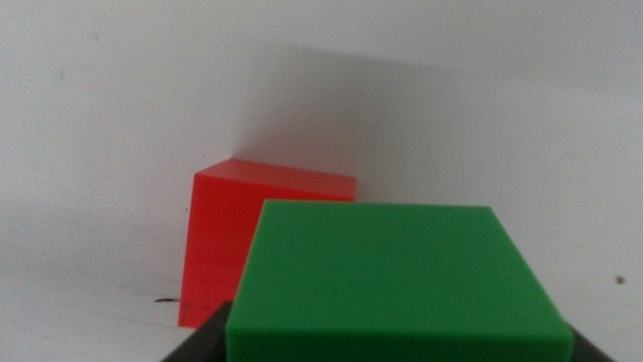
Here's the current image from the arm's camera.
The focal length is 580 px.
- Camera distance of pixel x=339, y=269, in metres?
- about 0.097 metres
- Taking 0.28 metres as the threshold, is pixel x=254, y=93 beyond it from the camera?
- nope
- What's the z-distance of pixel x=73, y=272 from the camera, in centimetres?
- about 23.2 centimetres
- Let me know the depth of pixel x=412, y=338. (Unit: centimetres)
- about 8.0 centimetres
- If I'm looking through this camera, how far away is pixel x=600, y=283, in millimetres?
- about 221 millimetres
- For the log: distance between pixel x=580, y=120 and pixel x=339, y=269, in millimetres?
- about 156 millimetres
